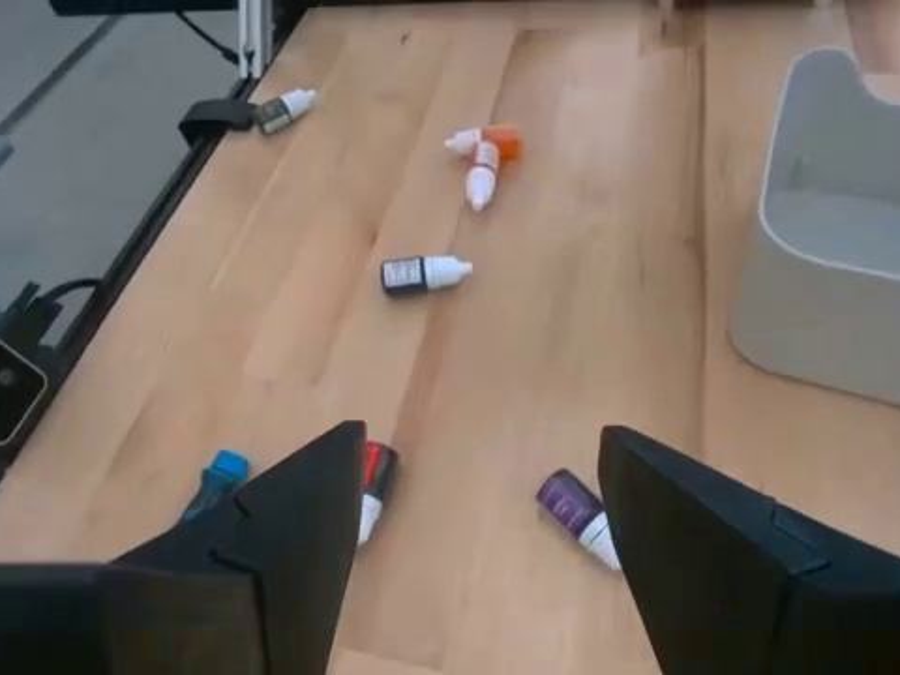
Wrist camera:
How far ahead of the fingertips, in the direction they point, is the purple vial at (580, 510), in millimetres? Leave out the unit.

104

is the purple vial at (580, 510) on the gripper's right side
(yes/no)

Yes.

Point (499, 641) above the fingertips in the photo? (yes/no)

No.

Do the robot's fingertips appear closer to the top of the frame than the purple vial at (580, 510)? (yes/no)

Yes.

